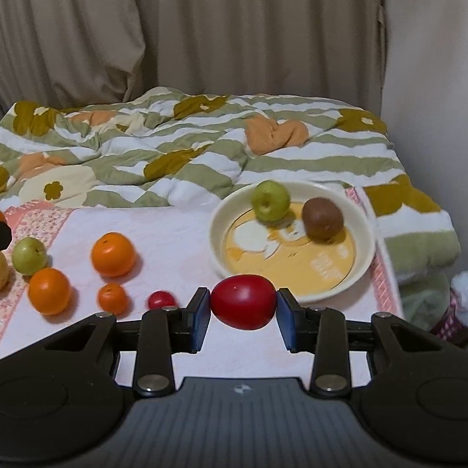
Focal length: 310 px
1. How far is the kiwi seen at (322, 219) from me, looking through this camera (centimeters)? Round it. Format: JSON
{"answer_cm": 35}
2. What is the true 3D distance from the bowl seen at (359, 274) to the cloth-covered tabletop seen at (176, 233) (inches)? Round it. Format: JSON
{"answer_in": 9}
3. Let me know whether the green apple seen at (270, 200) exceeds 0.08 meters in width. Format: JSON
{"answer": false}
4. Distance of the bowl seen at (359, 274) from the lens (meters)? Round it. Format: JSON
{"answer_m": 0.29}
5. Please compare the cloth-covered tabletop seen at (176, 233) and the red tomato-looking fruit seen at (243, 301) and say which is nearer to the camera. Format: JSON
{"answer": "red tomato-looking fruit"}
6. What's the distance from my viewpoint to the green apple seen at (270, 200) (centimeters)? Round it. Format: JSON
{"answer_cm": 37}
